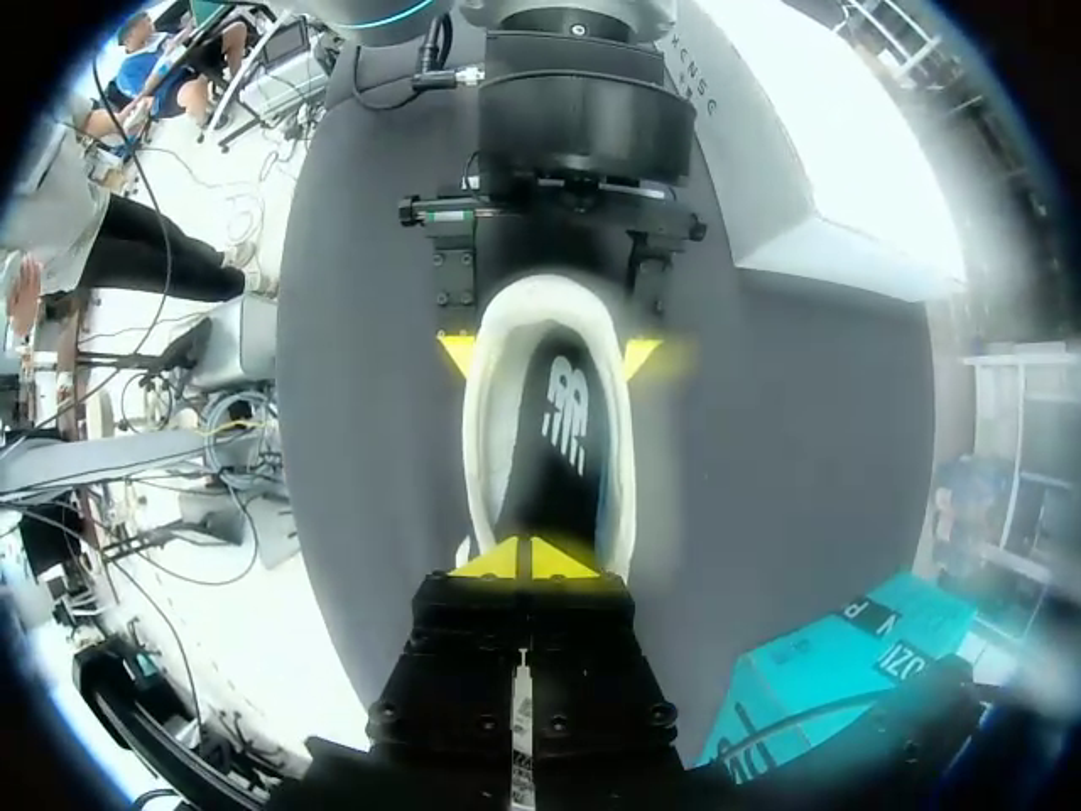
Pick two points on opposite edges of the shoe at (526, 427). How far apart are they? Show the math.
Physical span ≈ 7.0 cm
Edge pixels: (463, 427), (630, 427)
Span in the image = 630 - 463 = 167 px
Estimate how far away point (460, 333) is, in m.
0.174
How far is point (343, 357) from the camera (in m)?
0.238
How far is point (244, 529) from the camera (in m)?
0.701
